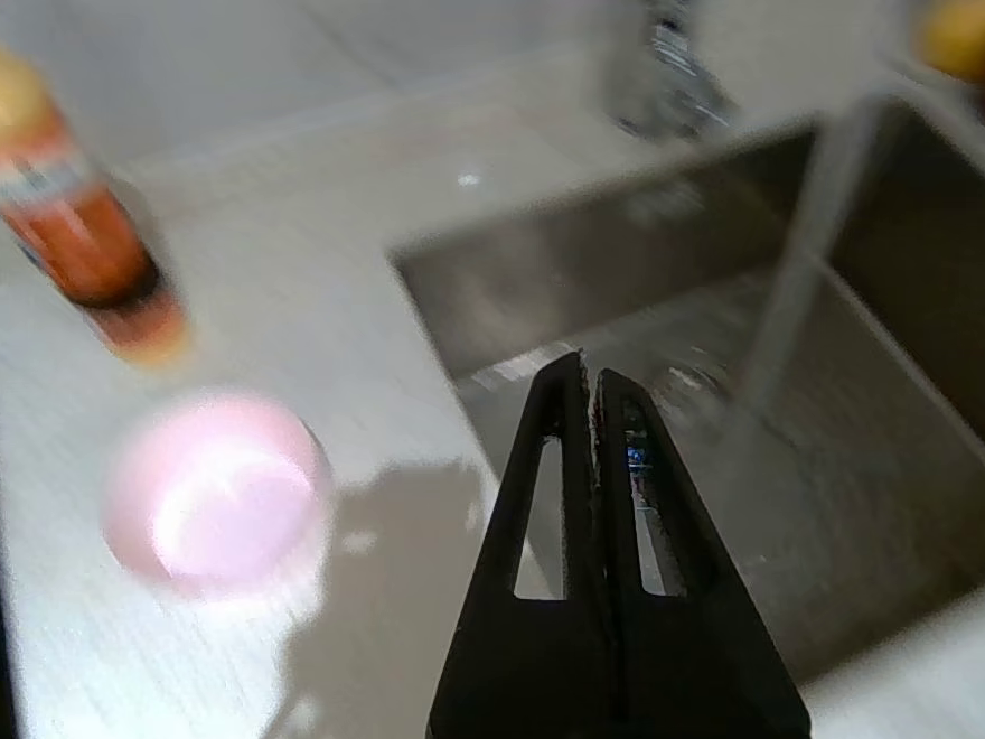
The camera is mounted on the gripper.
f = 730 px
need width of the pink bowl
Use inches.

4.9

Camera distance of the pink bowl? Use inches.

18.1

